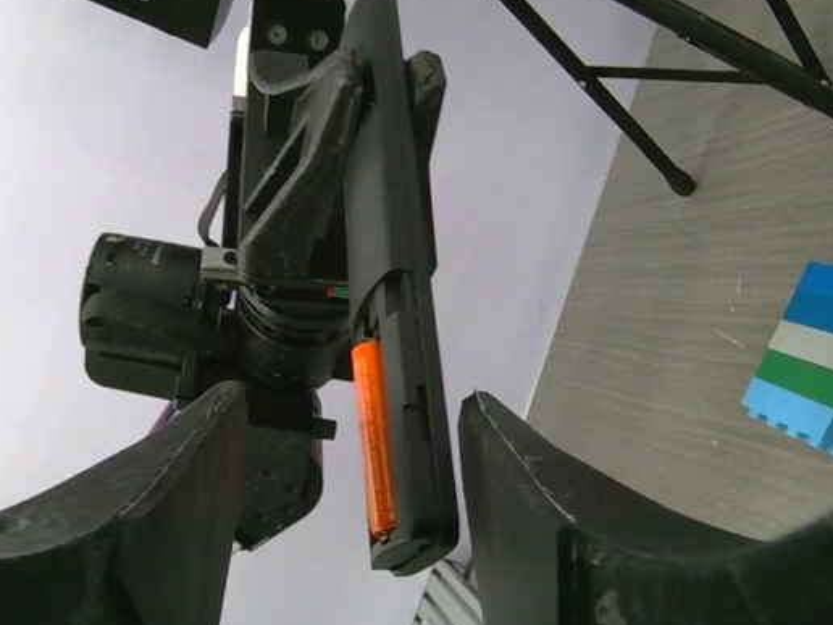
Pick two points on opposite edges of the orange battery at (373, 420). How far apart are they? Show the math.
True size ≈ 4.0 cm
Edges: (365, 341), (385, 536)
Apparent size = √((385 − 365)² + (536 − 341)²) = 196 px
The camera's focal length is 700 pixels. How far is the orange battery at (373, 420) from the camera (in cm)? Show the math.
Depth = focal length × true size / apparent size = 700 × 4.0 / 196 = 14.3 cm
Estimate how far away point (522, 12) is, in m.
0.491
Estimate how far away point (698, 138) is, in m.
0.623
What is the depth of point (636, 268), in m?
0.648
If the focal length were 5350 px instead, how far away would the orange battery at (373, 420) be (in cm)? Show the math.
Depth = focal length × true size / apparent size = 5350 × 4.0 / 196 = 109.2 cm
